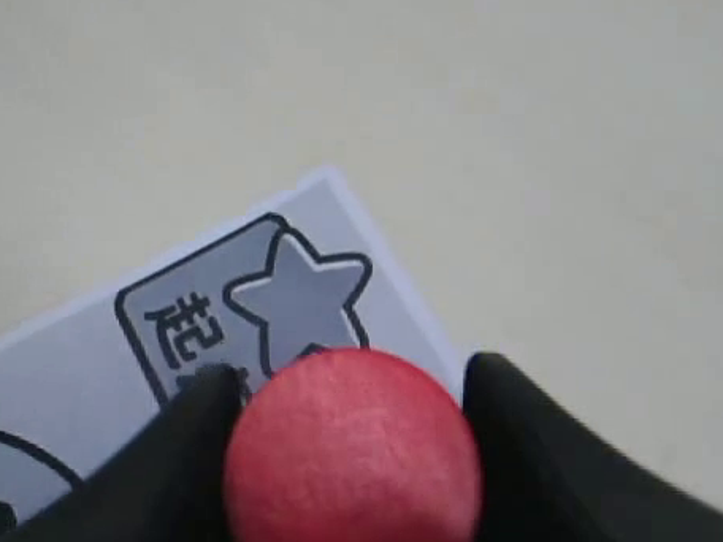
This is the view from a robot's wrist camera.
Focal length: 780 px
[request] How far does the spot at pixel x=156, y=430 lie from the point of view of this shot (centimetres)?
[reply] 9.4cm
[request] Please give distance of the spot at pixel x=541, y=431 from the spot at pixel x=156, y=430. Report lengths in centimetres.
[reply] 4.5cm
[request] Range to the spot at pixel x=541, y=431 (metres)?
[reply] 0.092m
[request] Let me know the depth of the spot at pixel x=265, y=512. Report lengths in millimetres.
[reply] 98mm
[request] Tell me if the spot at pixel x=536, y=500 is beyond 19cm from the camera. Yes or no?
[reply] no
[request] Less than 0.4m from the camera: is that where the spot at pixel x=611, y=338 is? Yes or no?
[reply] yes
